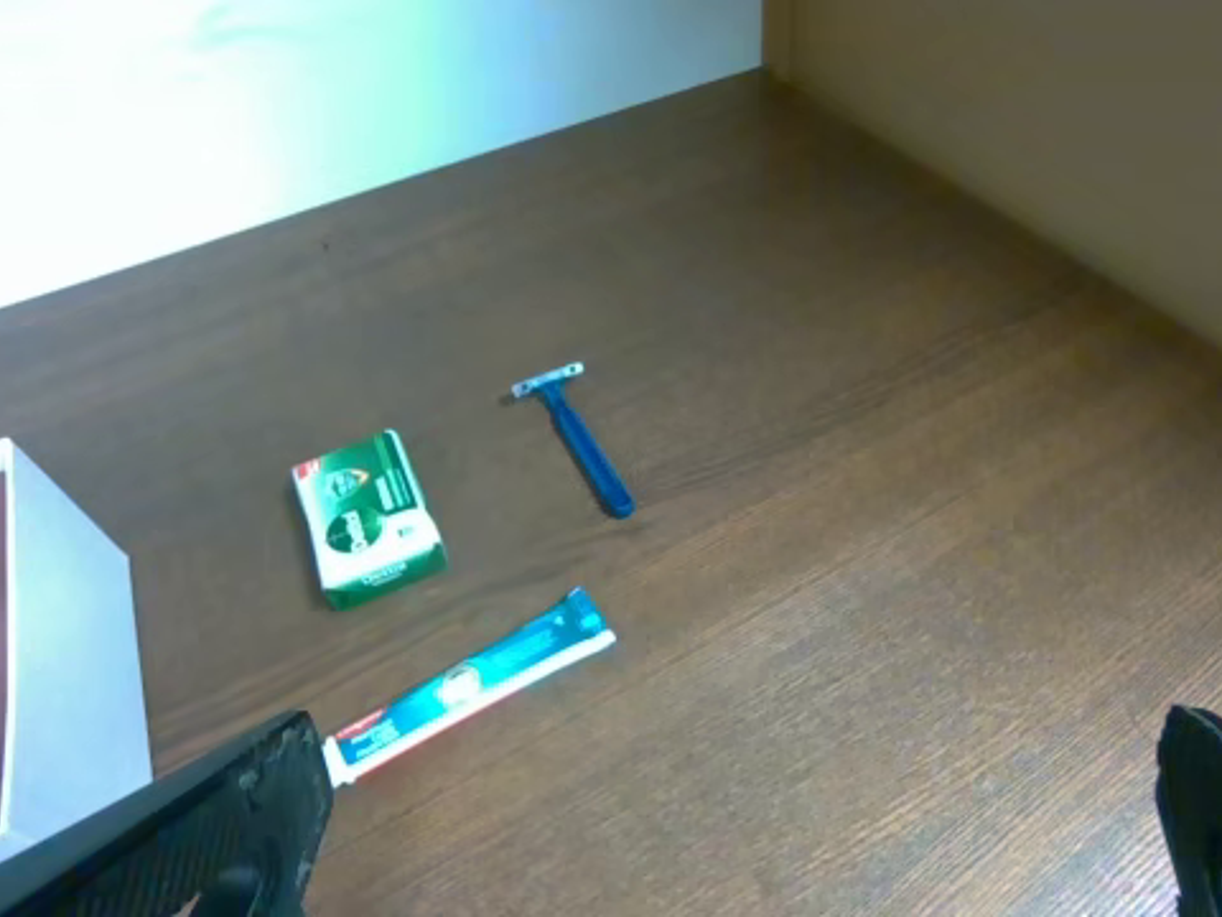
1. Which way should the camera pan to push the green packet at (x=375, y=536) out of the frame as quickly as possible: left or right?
Right.
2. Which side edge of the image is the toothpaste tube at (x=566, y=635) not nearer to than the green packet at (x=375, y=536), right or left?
Left.
